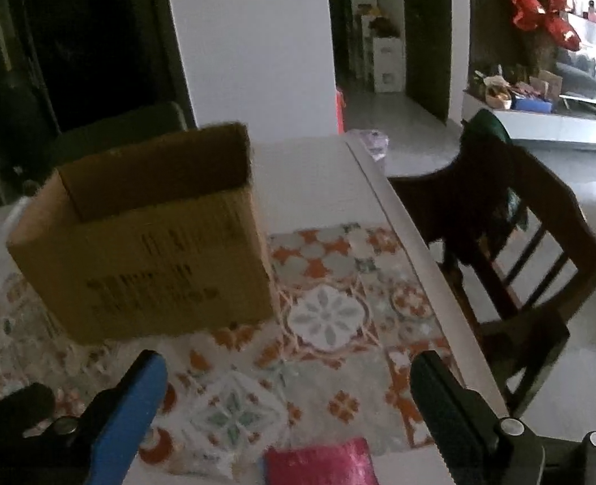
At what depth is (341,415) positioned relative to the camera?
0.838ft

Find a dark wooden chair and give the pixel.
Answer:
(522,250)

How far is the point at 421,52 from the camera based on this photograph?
2675 millimetres

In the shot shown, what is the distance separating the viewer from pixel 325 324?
328 mm

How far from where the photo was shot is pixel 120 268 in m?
0.26

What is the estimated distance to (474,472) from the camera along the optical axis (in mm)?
62

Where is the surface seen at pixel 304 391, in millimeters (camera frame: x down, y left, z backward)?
(125, -6, -275)

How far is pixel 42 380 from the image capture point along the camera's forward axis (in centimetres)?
28.7

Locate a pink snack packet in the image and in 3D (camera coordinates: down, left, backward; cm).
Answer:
(322, 480), at (16.0, -1.8, -19.6)

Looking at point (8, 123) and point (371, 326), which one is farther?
point (8, 123)

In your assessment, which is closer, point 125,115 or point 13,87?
point 125,115

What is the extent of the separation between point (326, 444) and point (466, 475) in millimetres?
199

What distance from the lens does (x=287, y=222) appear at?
460mm

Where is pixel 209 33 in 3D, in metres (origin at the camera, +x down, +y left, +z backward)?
(-0.803, 0.331, -1.138)

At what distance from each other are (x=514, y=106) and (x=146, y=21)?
81.89 inches

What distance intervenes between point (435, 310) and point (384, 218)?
159mm

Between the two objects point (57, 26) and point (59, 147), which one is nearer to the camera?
point (59, 147)

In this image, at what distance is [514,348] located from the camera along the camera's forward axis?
34.9 centimetres

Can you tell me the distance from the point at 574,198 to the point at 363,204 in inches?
11.67
